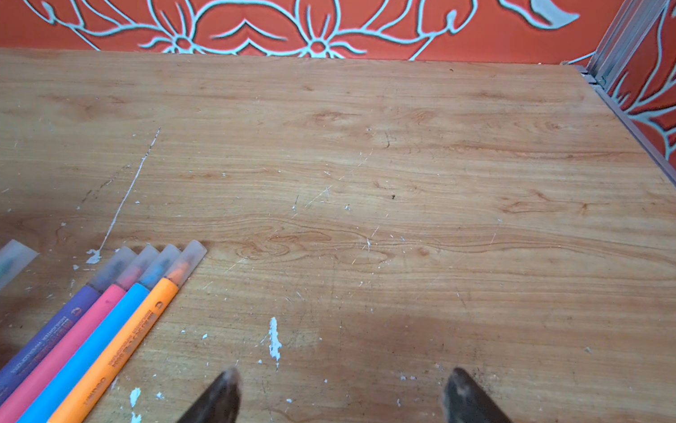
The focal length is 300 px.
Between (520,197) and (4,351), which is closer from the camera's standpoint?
(4,351)

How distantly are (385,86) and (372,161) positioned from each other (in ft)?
0.492

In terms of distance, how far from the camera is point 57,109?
0.398 metres

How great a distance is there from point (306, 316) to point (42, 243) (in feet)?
0.805

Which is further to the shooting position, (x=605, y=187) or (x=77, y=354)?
(x=605, y=187)

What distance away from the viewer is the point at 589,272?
24.1 cm

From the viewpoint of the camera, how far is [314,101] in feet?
1.325

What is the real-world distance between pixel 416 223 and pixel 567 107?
11.26 inches

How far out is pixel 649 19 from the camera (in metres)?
0.413

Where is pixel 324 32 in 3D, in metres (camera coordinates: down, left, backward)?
(-0.272, 0.021, -0.489)

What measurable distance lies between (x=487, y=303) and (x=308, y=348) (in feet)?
0.450

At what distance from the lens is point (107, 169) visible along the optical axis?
32.6 centimetres

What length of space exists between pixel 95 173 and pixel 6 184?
0.085 meters

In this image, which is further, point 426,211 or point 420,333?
point 426,211

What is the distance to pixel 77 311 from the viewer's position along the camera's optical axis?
8.54 inches

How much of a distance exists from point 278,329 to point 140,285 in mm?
108

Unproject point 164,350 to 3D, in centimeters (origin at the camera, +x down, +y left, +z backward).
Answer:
(9.0, 12.0, -21.0)

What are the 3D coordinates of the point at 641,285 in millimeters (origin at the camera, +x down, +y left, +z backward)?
(54, -240, -234)

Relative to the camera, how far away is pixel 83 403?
0.181 m

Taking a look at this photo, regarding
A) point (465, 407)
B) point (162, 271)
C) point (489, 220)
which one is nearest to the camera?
point (465, 407)

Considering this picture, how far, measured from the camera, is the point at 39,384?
0.615 feet

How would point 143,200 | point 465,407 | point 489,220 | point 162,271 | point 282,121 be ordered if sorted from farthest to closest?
point 282,121 > point 143,200 > point 489,220 > point 162,271 > point 465,407

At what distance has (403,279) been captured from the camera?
0.787ft
